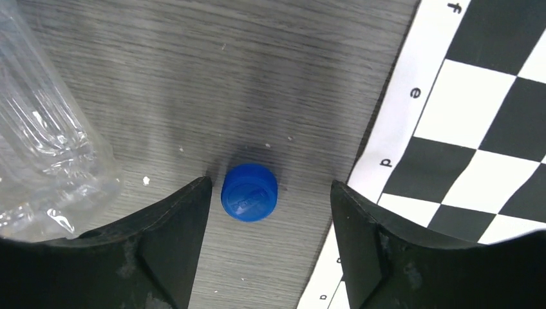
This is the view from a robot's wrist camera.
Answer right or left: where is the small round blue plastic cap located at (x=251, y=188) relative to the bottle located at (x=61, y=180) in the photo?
right
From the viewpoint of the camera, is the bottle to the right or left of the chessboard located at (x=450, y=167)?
left
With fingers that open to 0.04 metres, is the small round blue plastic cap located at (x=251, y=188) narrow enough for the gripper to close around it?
Yes.
